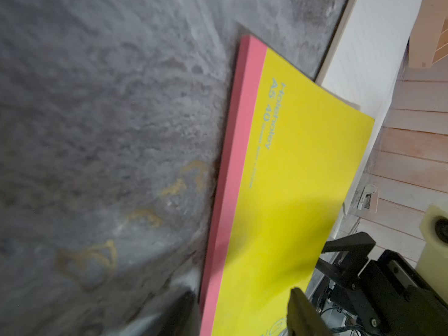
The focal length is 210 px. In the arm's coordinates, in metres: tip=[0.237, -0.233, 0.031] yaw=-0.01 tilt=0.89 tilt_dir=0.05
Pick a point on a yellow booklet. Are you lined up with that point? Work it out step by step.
Yellow booklet: at (296, 138)
Spot straight below the gripper: (220, 280)
Gap right in the image ≈ 0.055 m
Gap up in the image ≈ 0.059 m
Image right, in the arm's axes = (cos(yaw), sin(yaw)) = (cos(-0.01), sin(-0.01)) = (1.000, -0.010)
Image up, in the arm's axes = (-sin(yaw), cos(yaw)) = (0.010, 1.000)
Move = gap right × image right + gap up × image up = 0.055 × (1.000, -0.010) + 0.059 × (0.010, 1.000) = (0.056, 0.058) m
Goal = tip + move = (0.237, -0.233) + (0.056, 0.058) = (0.293, -0.175) m
Distance to move = √(0.056² + 0.058²) = 0.081 m
Lined up (within 0.02 m)? 0.081 ≥ 0.02, so no
